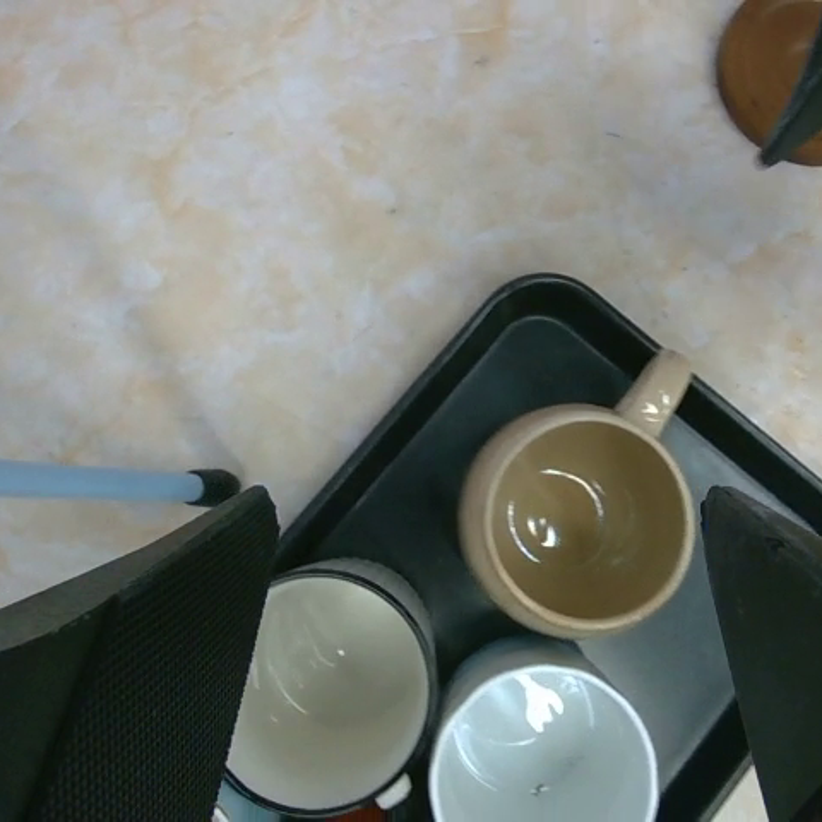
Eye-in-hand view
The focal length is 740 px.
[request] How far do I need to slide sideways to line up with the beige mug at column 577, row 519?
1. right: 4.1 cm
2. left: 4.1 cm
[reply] 1. right: 4.1 cm
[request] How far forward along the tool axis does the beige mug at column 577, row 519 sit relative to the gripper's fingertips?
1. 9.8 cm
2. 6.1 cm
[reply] 1. 9.8 cm
